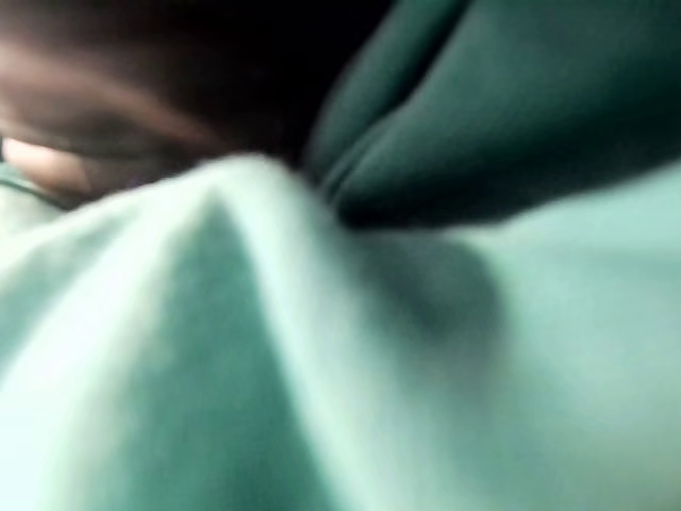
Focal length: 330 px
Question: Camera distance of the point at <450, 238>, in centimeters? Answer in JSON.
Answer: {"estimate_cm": 7.0}

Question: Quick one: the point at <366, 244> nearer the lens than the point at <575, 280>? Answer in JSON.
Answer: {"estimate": false}

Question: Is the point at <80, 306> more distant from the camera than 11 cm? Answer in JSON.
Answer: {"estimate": false}

